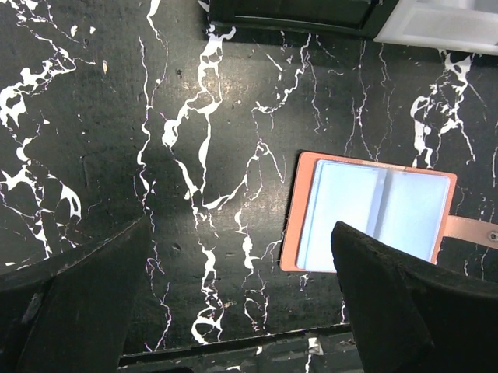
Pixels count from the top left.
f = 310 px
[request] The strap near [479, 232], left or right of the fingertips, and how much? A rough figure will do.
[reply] 22 centimeters right to line up with the strap near [479, 232].
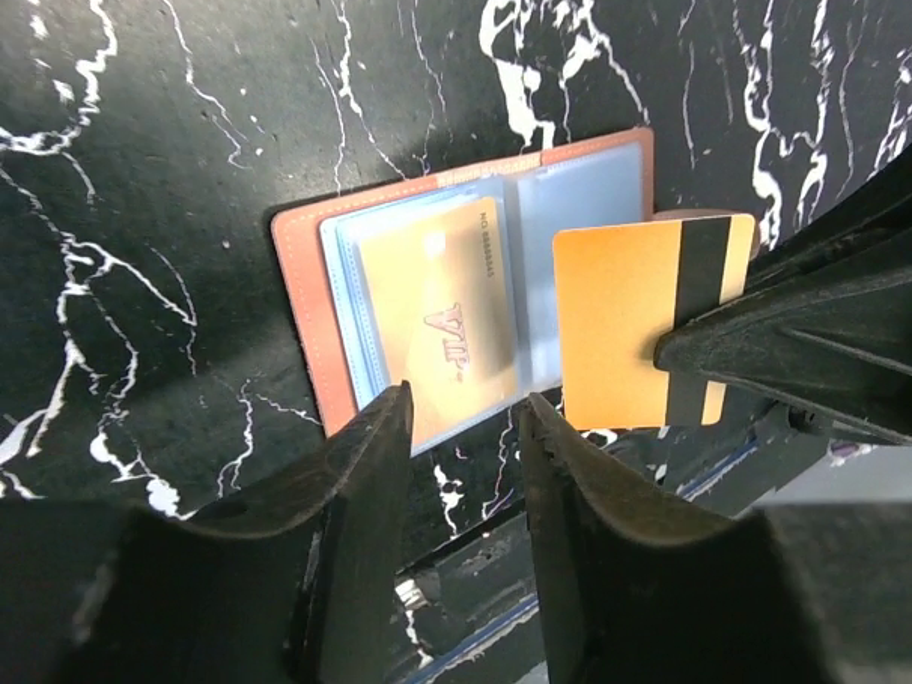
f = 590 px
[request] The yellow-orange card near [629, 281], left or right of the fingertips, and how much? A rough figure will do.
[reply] 5 centimeters right to line up with the yellow-orange card near [629, 281].
